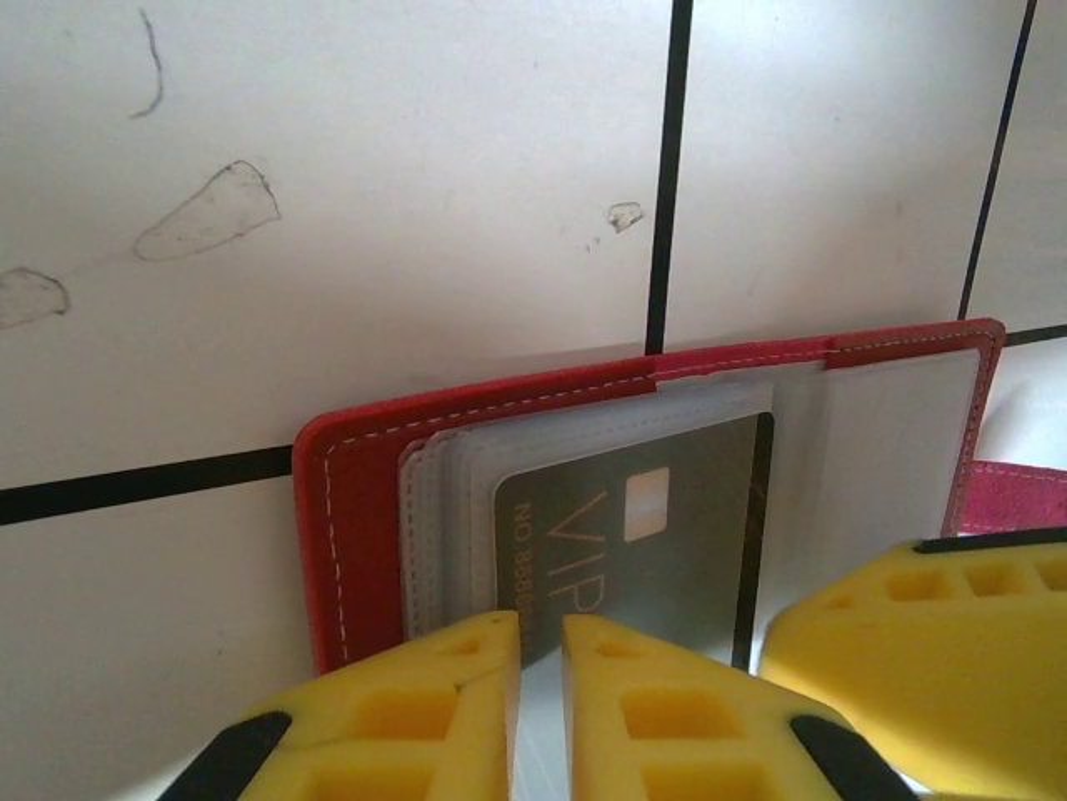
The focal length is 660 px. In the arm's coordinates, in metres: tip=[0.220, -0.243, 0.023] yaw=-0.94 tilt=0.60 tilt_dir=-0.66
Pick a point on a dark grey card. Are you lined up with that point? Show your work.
Dark grey card: at (667, 568)
Spot straight below the gripper: (530, 635)
Offset right in the image ≈ 0.025 m
Offset up in the image ≈ 0.003 m
Image right, in the arm's axes = (cos(yaw), sin(yaw)) = (cos(-0.94), sin(-0.94)) = (0.590, -0.808)
Image up, in the arm's axes = (-sin(yaw), cos(yaw)) = (0.808, 0.590)
Move = offset right · image right + offset up · image up = 0.025 · (0.590, -0.808) + 0.003 · (0.808, 0.590) = (0.017, -0.018) m
New position = tip + move = (0.220, -0.243) + (0.017, -0.018) = (0.237, -0.261) m
Distance to move = √(0.017² + (-0.018)²) = 0.025 m
Lined up (within 0.02 m)? 0.025 ≥ 0.02, so no
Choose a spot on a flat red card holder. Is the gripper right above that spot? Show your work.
Flat red card holder: at (350, 501)
Spot straight below the gripper: (530, 635)
Offset right in the image ≈ -0.023 m
Offset up in the image ≈ 0.025 m
Image right, in the arm's axes = (cos(yaw), sin(yaw)) = (cos(-0.94), sin(-0.94)) = (0.590, -0.808)
Image up, in the arm's axes = (-sin(yaw), cos(yaw)) = (0.808, 0.590)
Move = offset right · image right + offset up · image up = -0.023 · (0.590, -0.808) + 0.025 · (0.808, 0.590) = (0.007, 0.033) m
New position = tip + move = (0.220, -0.243) + (0.007, 0.033) = (0.227, -0.210) m
Distance to move = √(0.007² + 0.033²) = 0.034 m
Lined up (within 0.02 m)? 0.034 ≥ 0.02, so no
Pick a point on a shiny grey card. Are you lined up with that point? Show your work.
Shiny grey card: at (667, 534)
Spot straight below the gripper: (530, 635)
Offset right in the image ≈ 0.026 m
Offset up in the image ≈ 0.008 m
Image right, in the arm's axes = (cos(yaw), sin(yaw)) = (cos(-0.94), sin(-0.94)) = (0.590, -0.808)
Image up, in the arm's axes = (-sin(yaw), cos(yaw)) = (0.808, 0.590)
Move = offset right · image right + offset up · image up = 0.026 · (0.590, -0.808) + 0.008 · (0.808, 0.590) = (0.022, -0.016) m
New position = tip + move = (0.220, -0.243) + (0.022, -0.016) = (0.242, -0.259) m
Distance to move = √(0.022² + (-0.016)²) = 0.027 m
Lined up (within 0.02 m)? 0.027 ≥ 0.02, so no
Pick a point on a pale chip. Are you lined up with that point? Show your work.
Pale chip: at (647, 501)
Spot straight below the gripper: (530, 635)
Offset right in the image ≈ 0.021 m
Offset up in the image ≈ 0.015 m
Image right, in the arm's axes = (cos(yaw), sin(yaw)) = (cos(-0.94), sin(-0.94)) = (0.590, -0.808)
Image up, in the arm's axes = (-sin(yaw), cos(yaw)) = (0.808, 0.590)
Move = offset right · image right + offset up · image up = 0.021 · (0.590, -0.808) + 0.015 · (0.808, 0.590) = (0.025, -0.008) m
New position = tip + move = (0.220, -0.243) + (0.025, -0.008) = (0.245, -0.251) m
Distance to move = √(0.025² + (-0.008)²) = 0.026 m
Lined up (within 0.02 m)? 0.026 ≥ 0.02, so no
